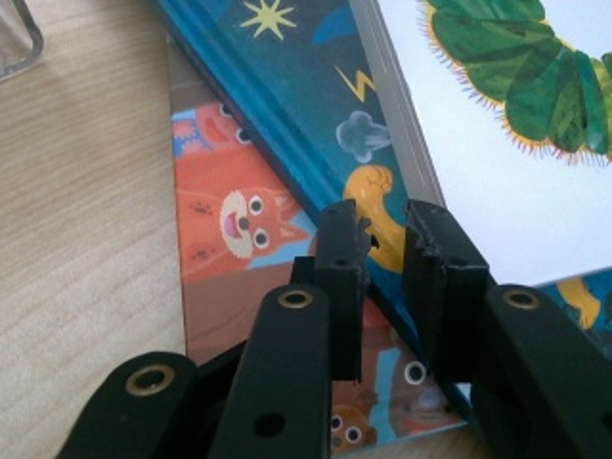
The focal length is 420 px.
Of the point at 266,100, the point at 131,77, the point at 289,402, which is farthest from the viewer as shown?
the point at 131,77

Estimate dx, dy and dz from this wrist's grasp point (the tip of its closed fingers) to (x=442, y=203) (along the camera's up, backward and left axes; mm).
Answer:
(12, 20, -11)

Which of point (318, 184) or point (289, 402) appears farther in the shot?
point (318, 184)

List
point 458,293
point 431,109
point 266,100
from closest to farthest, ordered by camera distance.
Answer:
point 458,293, point 431,109, point 266,100

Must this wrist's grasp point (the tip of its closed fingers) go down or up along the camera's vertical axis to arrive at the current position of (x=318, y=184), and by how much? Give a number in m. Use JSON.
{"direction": "up", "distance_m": 0.019}

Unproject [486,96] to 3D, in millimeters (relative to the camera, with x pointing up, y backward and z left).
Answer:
(33, -100, -45)

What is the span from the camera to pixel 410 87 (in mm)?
97

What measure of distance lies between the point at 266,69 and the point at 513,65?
6.8cm

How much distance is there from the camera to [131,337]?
0.12 m

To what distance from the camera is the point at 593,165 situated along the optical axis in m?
0.10

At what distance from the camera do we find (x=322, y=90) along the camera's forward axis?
0.399 feet

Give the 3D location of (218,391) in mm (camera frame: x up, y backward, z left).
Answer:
(-25, -65, 13)

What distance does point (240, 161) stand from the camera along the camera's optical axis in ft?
0.39

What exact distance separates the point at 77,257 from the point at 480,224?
0.11 metres

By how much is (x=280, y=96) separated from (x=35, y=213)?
0.257ft

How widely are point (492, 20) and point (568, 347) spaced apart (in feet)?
0.31

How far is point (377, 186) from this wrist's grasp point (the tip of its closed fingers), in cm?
1.9

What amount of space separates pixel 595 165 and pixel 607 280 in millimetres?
40

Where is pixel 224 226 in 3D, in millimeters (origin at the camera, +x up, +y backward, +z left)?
(1, -112, 21)

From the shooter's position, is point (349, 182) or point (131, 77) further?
point (131, 77)

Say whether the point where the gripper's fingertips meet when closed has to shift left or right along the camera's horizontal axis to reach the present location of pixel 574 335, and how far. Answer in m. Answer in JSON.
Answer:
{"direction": "right", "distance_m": 0.021}

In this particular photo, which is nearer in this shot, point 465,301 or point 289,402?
point 289,402

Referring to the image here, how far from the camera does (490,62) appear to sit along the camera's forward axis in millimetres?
104

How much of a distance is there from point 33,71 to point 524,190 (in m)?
0.15

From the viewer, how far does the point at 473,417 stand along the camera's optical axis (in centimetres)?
10.6

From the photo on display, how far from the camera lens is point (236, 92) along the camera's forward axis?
0.12 metres

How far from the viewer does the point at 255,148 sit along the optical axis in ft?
0.40
